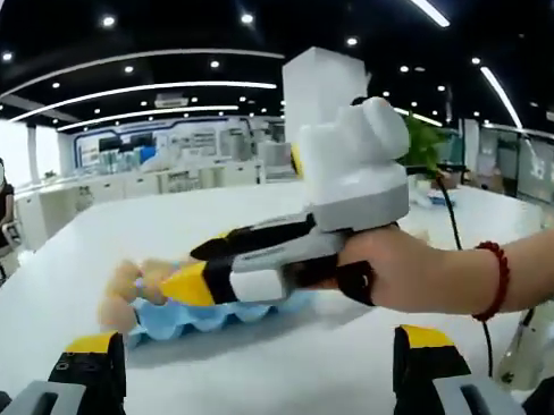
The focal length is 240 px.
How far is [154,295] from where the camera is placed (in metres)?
0.22

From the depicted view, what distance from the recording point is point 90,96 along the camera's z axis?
150.49 inches

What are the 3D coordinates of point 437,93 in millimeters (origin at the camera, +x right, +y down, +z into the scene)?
(3982, -2806, 4432)

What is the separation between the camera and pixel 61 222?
2276 mm

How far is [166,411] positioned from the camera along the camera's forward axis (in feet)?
0.40

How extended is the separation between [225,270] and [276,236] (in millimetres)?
67

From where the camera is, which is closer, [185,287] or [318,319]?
[185,287]

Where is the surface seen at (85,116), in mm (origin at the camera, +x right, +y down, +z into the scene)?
(-4771, -2451, 4370)

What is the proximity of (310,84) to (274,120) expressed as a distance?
258.8 cm

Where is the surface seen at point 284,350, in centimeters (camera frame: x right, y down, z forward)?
(1.0, 13.8, 20.3)

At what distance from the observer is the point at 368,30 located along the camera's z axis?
2.69 m

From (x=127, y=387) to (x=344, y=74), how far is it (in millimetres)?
4273

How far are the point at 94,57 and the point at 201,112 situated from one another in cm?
310.5

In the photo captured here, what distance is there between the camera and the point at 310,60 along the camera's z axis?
3306 mm

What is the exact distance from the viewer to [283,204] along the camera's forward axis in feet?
2.64

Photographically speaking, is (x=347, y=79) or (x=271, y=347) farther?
(x=347, y=79)

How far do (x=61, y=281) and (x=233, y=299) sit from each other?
37.2 centimetres

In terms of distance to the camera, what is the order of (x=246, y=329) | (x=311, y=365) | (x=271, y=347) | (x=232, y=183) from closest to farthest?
(x=311, y=365), (x=271, y=347), (x=246, y=329), (x=232, y=183)

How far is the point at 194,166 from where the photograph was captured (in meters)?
3.02

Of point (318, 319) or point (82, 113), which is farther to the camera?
point (82, 113)

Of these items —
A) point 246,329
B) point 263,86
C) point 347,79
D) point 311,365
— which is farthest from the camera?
point 263,86

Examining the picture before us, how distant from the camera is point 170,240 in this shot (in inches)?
19.17

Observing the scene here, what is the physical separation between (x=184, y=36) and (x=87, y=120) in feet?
12.24
